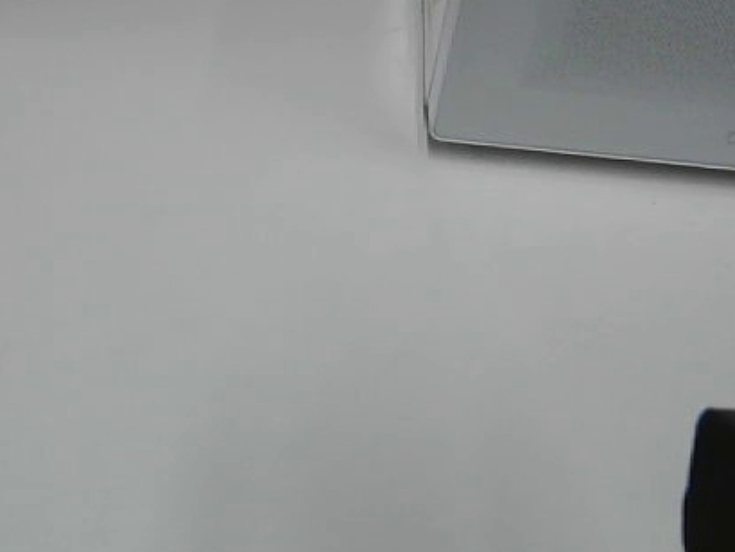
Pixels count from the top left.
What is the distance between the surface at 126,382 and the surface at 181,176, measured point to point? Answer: 14.1 centimetres.
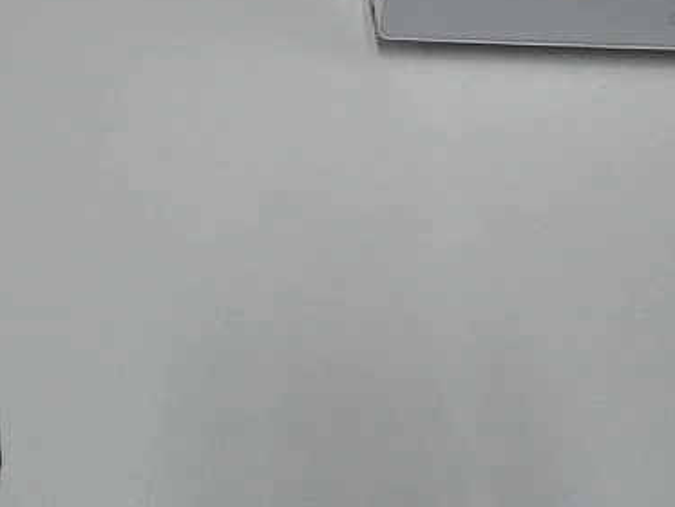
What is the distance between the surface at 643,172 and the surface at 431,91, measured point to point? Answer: 12.5 centimetres.
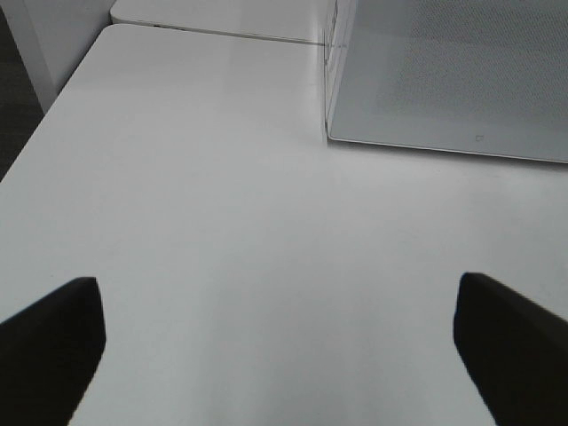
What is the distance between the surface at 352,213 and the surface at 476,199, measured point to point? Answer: 14.3 centimetres.
